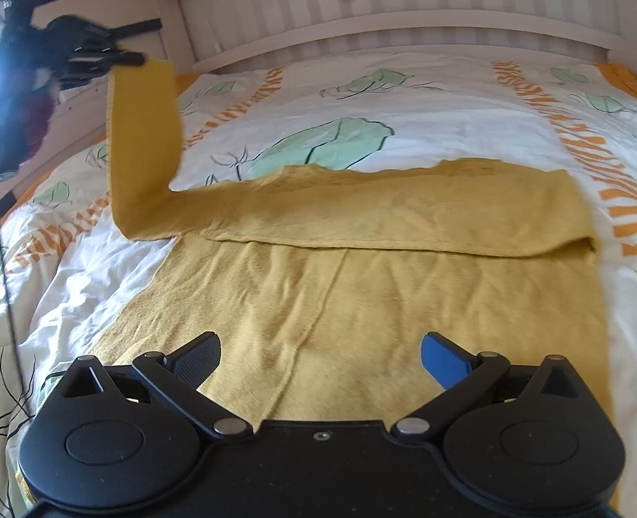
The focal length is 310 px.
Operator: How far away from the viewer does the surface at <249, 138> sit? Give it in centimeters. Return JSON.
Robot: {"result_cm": 61.8}
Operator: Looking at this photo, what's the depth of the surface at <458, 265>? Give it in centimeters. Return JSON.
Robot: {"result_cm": 20.1}
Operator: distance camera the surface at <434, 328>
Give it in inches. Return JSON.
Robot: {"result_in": 6.6}
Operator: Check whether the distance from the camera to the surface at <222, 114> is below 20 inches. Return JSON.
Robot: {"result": false}
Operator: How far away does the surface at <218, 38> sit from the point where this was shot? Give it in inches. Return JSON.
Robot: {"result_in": 43.8}
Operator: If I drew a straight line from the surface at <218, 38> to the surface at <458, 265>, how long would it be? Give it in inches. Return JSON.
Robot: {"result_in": 58.4}
